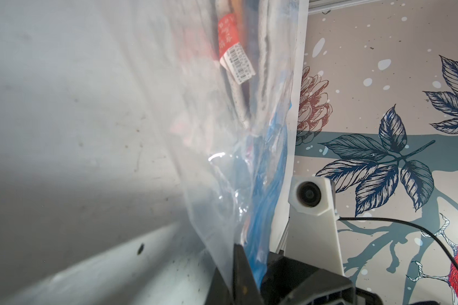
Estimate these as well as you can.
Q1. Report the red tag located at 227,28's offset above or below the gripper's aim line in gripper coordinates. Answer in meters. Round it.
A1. 0.10 m up

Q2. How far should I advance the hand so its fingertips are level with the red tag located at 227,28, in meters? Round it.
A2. 0.06 m

